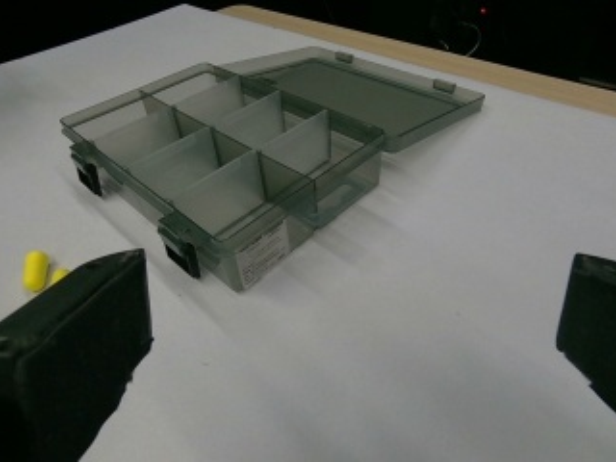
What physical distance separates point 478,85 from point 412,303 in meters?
0.26

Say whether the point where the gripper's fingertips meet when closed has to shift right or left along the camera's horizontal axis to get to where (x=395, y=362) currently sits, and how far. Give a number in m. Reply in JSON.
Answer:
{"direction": "right", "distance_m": 0.030}

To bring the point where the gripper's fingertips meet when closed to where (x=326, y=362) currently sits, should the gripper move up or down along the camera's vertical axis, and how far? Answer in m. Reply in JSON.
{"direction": "down", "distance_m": 0.054}

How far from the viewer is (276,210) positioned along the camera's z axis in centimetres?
21.4

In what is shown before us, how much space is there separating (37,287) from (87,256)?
0.03 meters

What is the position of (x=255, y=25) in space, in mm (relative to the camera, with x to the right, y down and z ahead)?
(-70, -270, 550)

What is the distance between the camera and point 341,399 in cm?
17.9

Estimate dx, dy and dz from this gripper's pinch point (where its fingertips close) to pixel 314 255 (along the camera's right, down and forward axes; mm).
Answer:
(-6, 8, 132)

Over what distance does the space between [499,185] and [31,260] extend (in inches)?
11.53

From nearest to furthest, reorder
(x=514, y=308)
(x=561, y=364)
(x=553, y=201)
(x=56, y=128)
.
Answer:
(x=561, y=364) → (x=514, y=308) → (x=553, y=201) → (x=56, y=128)

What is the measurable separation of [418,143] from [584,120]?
12.7 centimetres

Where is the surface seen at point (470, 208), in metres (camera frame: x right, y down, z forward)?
(0.102, -0.014, 0.261)

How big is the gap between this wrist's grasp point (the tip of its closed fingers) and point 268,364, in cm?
10.3

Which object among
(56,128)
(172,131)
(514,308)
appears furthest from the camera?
(56,128)

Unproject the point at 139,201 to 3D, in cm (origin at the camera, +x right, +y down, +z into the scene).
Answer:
(-10.4, -1.8, 25.9)

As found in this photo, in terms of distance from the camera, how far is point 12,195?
31.5 cm

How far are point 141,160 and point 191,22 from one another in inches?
16.78

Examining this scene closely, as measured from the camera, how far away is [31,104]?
1.421ft

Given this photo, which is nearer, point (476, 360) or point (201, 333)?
point (476, 360)

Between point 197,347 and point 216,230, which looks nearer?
point 197,347

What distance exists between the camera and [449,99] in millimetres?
356

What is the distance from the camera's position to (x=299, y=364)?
0.19 m

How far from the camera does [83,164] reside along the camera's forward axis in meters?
0.28

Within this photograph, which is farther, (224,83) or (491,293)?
(224,83)

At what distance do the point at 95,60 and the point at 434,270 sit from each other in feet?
1.61

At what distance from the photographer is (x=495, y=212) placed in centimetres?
25.7

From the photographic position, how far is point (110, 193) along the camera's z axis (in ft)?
1.00
